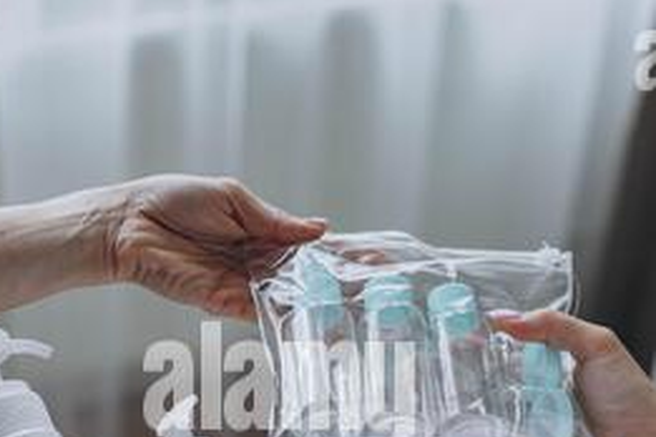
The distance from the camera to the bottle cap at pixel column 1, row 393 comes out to 1029 millimeters.
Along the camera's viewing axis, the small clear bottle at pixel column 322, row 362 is 1179 millimeters out.
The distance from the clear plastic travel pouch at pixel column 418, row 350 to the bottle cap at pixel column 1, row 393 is 265 millimeters.
